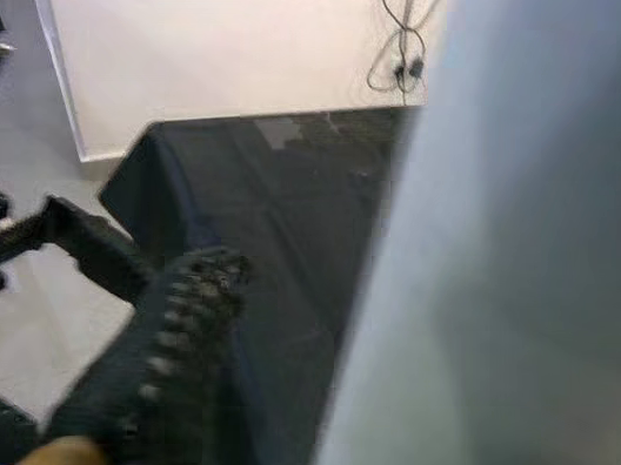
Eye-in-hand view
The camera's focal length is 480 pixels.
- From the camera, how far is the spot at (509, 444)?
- 2.4 in
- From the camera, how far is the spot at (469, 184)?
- 2.7 in
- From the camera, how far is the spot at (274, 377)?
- 9.6 in
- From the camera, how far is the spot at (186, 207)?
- 13.4 in
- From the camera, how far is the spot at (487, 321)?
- 2.2 in
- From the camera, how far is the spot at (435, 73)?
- 3.1 in
